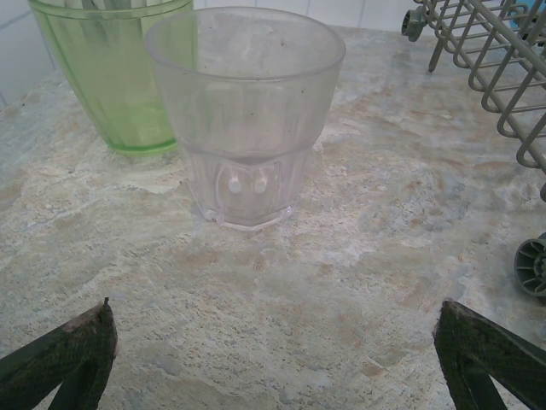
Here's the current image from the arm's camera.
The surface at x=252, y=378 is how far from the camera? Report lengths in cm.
Its depth is about 12.9cm.

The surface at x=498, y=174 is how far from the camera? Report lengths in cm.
Its depth is about 22.9cm.

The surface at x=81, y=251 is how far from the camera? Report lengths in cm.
Its depth is about 16.8cm.

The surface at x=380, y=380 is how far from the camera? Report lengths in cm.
Its depth is about 13.1cm.

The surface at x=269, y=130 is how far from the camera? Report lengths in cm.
Its depth is about 13.0cm.

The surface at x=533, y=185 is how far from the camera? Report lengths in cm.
Its depth is about 22.3cm.

